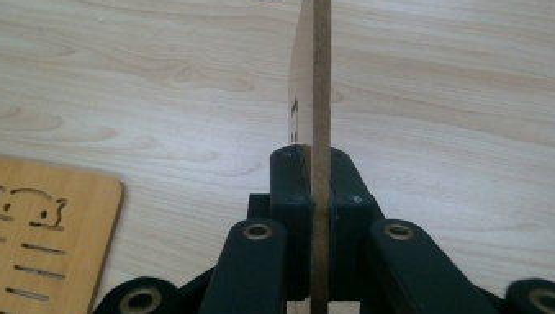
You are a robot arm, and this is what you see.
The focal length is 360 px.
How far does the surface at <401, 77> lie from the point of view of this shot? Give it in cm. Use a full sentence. The z-distance from the camera to the surface at <401, 77> is 26cm.
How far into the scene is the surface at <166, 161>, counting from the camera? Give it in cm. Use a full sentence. The surface at <166, 161> is at a depth of 26cm.
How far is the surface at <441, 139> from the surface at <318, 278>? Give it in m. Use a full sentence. The surface at <441, 139> and the surface at <318, 278> are 0.20m apart.
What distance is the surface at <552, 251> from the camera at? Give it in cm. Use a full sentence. Relative to the camera, the surface at <552, 251> sits at a depth of 21cm.
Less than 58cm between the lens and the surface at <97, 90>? Yes
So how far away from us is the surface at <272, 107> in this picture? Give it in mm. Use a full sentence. Looking through the camera, the surface at <272, 107> is about 263mm away.
